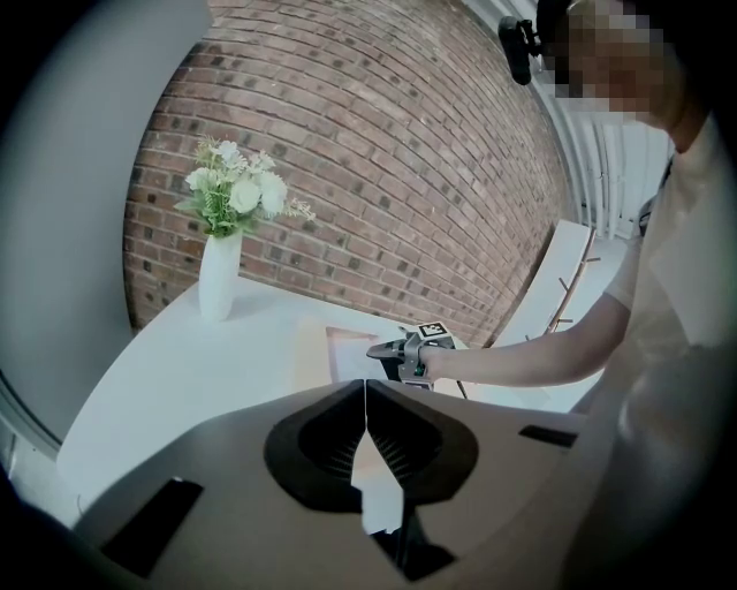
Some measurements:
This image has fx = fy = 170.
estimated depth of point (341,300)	67 centimetres.
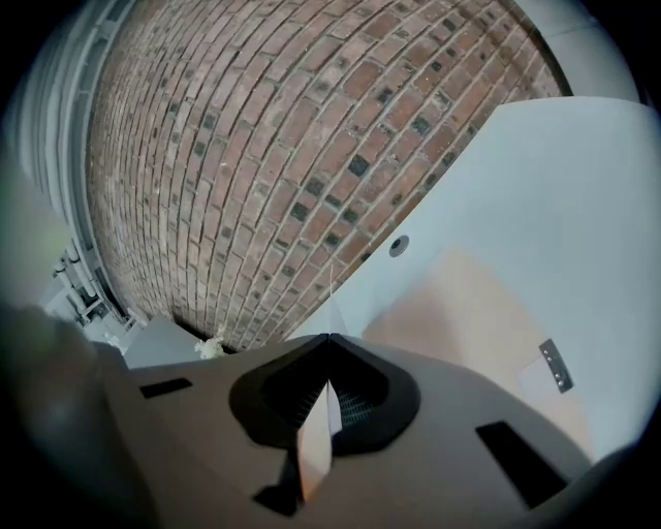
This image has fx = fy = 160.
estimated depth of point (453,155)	30 centimetres.
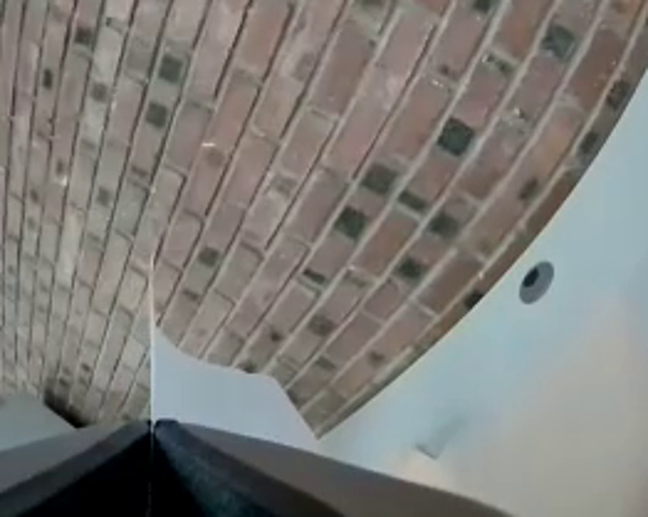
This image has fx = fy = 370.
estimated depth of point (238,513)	8 centimetres.
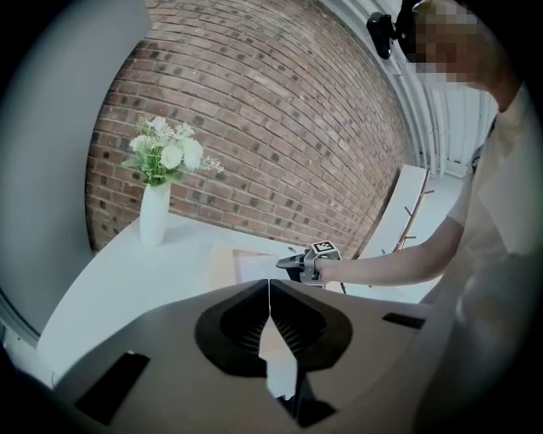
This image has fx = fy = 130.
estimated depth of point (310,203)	76 centimetres.
